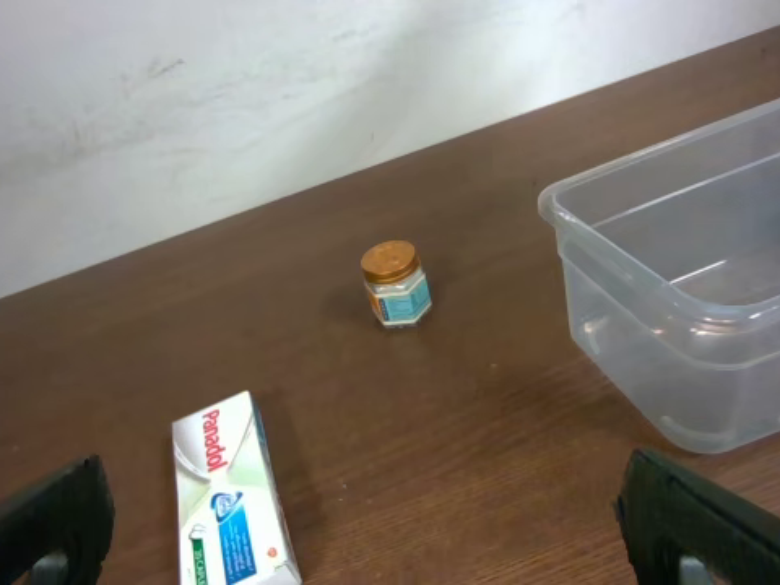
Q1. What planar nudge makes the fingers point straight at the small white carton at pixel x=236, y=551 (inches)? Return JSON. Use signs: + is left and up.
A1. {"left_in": 2.4, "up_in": -5.6}

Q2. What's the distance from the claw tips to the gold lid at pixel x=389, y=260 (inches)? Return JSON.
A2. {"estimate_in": 11.0}

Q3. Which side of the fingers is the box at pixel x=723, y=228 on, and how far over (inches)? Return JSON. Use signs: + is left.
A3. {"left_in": -8.7}

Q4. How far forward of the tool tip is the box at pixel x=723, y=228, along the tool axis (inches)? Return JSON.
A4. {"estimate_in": 9.6}

